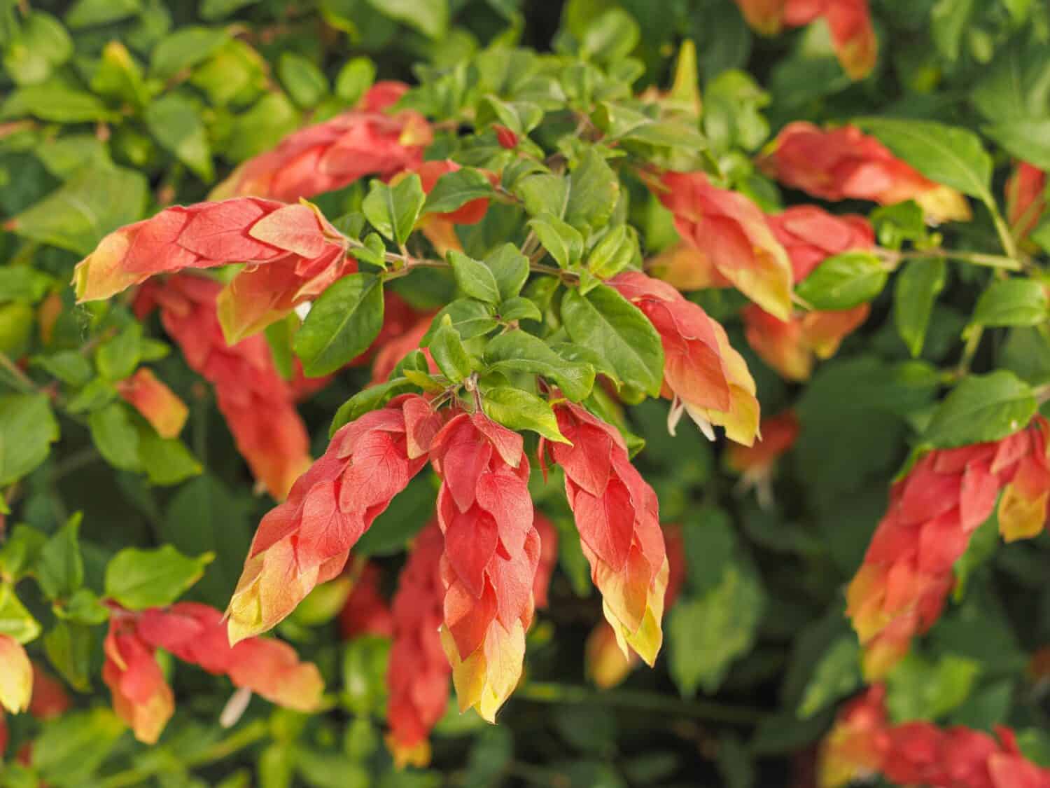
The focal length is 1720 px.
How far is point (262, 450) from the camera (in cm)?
43.5
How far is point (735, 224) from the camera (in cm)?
38.4
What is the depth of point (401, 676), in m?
0.458
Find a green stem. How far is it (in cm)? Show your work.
Location: (638, 703)
Edge pixels: (519, 688), (764, 716)
Apparent size = sqrt((764 - 519)^2 + (716 - 688)^2) = 247 px
Physical size ≈ 8.6 cm
Distance = focal length * physical size / apparent size = 1720 * 8.6 / 247 = 59.9 cm
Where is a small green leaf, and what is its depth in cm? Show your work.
Location: (936, 151)
Edge pixels: (863, 118), (989, 178)
Apparent size = sqrt((989 - 863)^2 + (178 - 118)^2) = 140 px
Physical size ≈ 3.4 cm
Distance = focal length * physical size / apparent size = 1720 * 3.4 / 140 = 41.8 cm
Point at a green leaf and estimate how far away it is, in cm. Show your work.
Location: (84, 209)
Edge pixels: (16, 234), (148, 184)
Apparent size = sqrt((148 - 16)^2 + (234 - 184)^2) = 141 px
Physical size ≈ 3.6 cm
Distance = focal length * physical size / apparent size = 1720 * 3.6 / 141 = 43.9 cm
